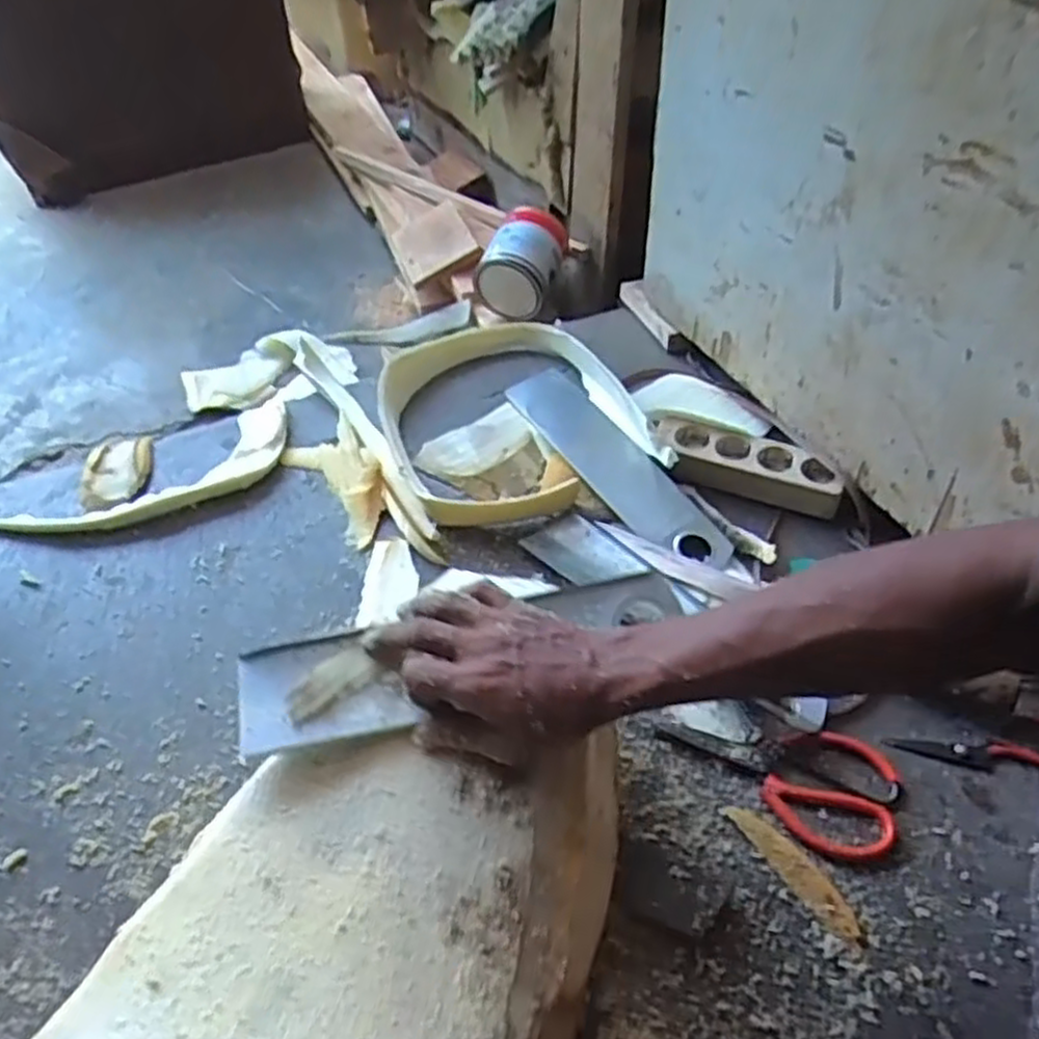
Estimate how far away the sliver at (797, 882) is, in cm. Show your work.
Opposite edges: (738, 807), (864, 946)
Real size ≈ 14.0 cm
Size in pixels = √((864 - 738)² + (946 - 807)²) = 188 px
Focal length ≈ 800 px
Distance from the camera = focal length × real size / size in pixels = 800 × 14.0 / 188 = 59.6 cm
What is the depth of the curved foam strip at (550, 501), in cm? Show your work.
Opposite edges: (390, 447), (669, 447)
Real size ≈ 32.0 cm
Size in pixels = 669 - 390 = 279 px
Distance from the camera = focal length × real size / size in pixels = 800 × 32.0 / 279 = 91.8 cm
